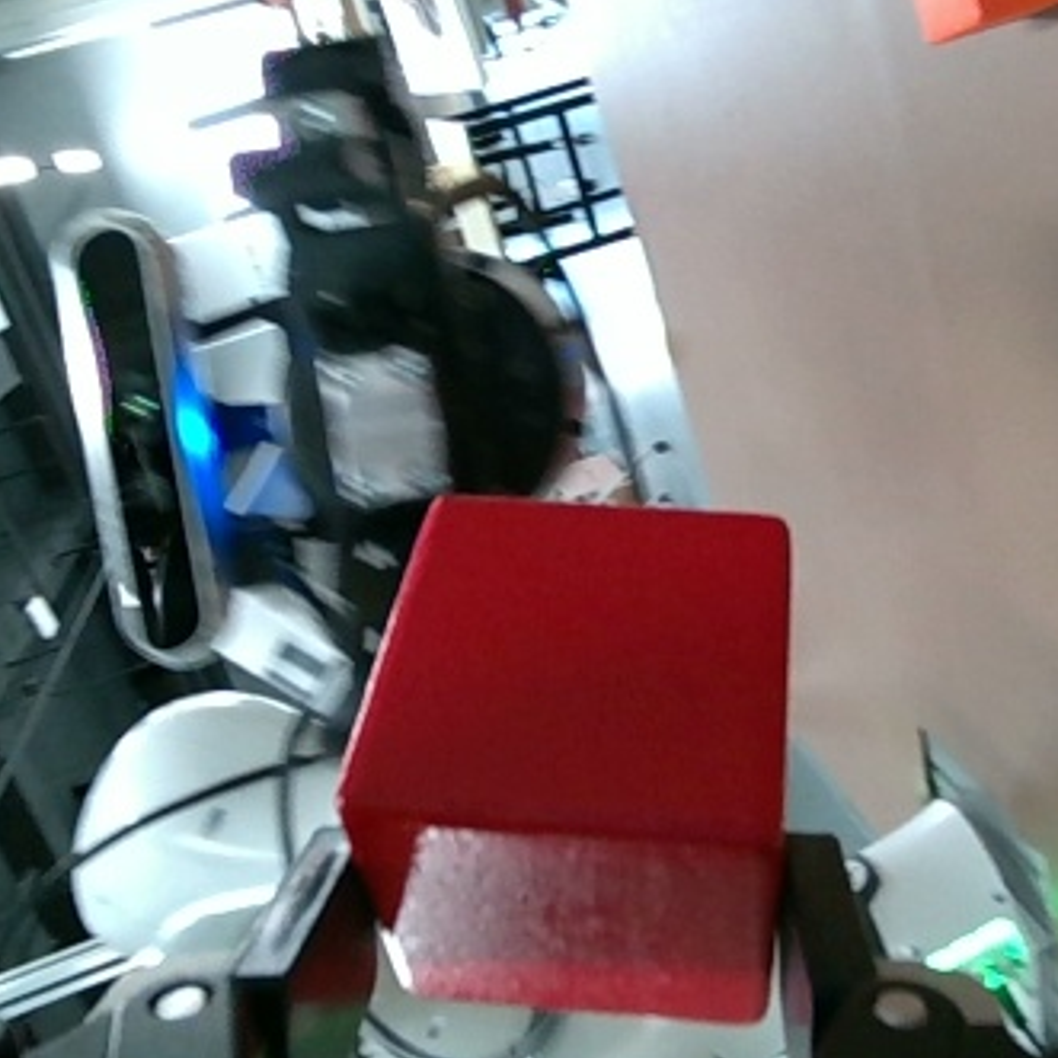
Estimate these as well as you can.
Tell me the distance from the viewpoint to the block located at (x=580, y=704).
Roughly 14.6 centimetres from the viewpoint.

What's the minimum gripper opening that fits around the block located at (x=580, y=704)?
Best guess: 5.0 centimetres.

